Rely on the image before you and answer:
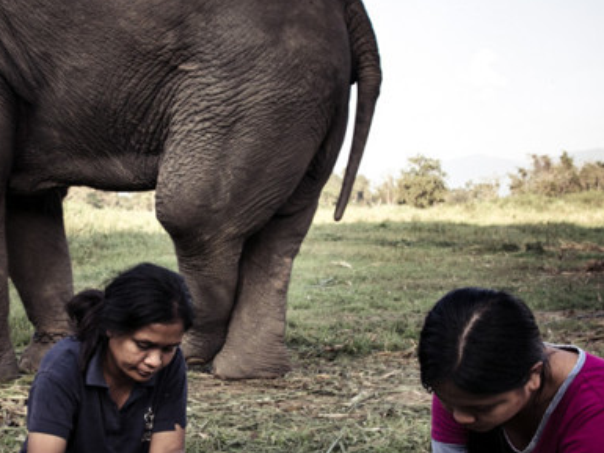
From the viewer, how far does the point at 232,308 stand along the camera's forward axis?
476cm

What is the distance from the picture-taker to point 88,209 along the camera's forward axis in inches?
738

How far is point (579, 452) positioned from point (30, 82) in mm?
3793

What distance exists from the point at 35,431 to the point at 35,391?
0.14 metres

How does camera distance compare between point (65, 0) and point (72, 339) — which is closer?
point (72, 339)

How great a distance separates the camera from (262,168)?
167 inches

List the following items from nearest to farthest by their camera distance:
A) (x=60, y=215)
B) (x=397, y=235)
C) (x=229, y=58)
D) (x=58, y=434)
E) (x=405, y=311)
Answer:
(x=58, y=434) < (x=229, y=58) < (x=60, y=215) < (x=405, y=311) < (x=397, y=235)

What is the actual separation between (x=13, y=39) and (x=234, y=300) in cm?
213

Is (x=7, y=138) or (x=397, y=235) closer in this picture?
(x=7, y=138)

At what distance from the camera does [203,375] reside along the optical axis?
4.72 metres

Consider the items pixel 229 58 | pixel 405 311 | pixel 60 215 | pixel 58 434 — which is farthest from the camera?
pixel 405 311

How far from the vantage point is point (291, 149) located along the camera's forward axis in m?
4.28

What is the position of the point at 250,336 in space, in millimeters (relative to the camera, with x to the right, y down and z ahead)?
(-349, 734, 4714)

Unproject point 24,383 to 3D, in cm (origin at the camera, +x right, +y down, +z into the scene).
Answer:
(-177, 100, 434)

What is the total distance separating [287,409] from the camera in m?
4.02

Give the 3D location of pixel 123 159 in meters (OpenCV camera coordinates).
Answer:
(-1.15, -0.43, 4.54)

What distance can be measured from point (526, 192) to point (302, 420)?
27090 mm

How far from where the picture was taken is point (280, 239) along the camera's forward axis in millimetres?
4813

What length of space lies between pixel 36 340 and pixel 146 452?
2.92 metres

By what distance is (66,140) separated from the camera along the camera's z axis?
451 centimetres

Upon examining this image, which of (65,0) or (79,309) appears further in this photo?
(65,0)

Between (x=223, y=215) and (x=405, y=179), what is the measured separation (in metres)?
30.9

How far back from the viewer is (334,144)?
4716 mm
